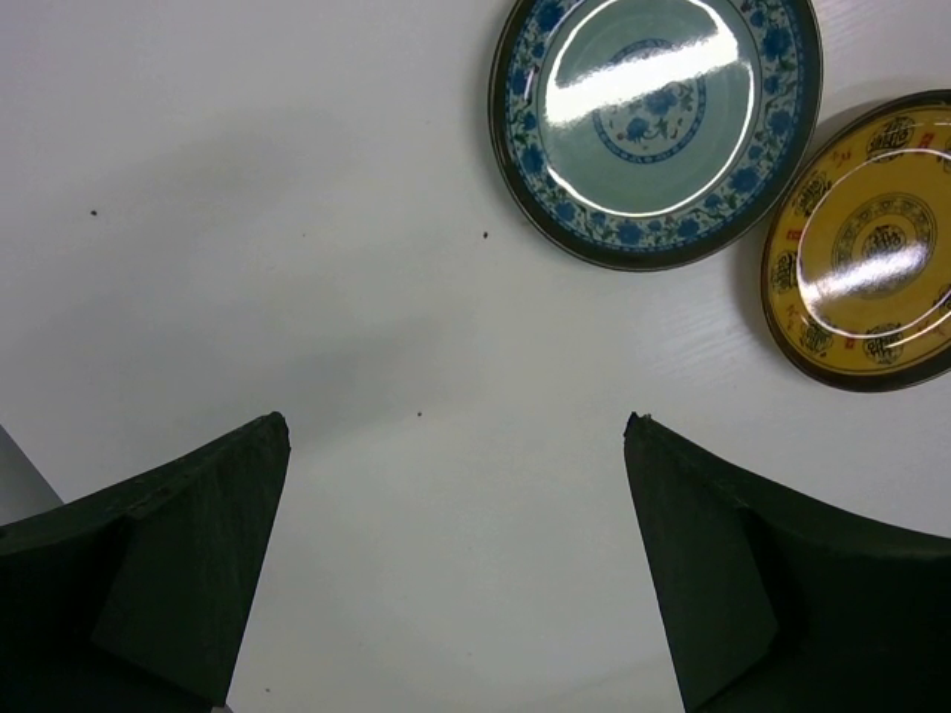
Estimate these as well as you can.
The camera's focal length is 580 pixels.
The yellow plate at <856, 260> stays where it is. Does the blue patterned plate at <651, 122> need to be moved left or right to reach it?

right

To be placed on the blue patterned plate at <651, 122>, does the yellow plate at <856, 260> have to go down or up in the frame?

up

